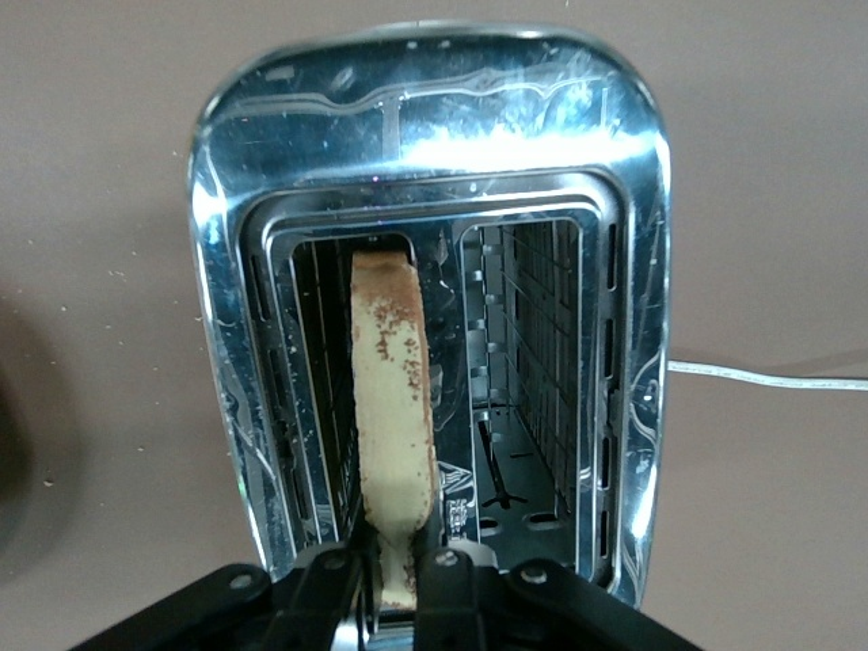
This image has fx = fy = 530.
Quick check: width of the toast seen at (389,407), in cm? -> Close to 1.9 centimetres.
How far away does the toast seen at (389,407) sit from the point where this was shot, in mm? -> 130 millimetres, roughly.
